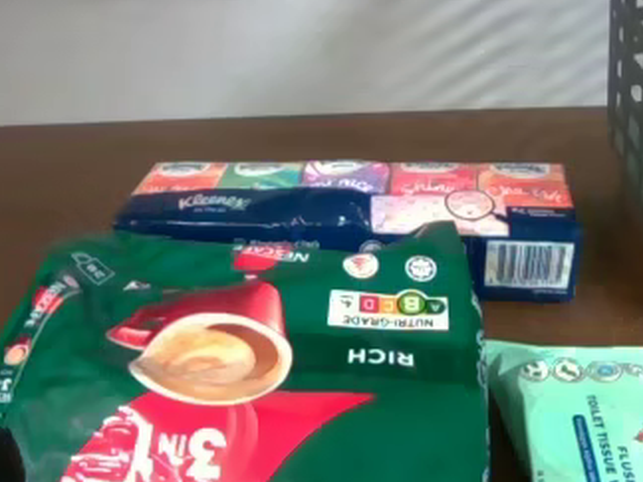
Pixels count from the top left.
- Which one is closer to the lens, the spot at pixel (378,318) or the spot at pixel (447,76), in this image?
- The spot at pixel (378,318) is nearer.
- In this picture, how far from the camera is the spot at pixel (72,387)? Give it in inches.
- Estimated at 8.9 in.
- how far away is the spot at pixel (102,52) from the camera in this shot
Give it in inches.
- Approximately 24.2 in.
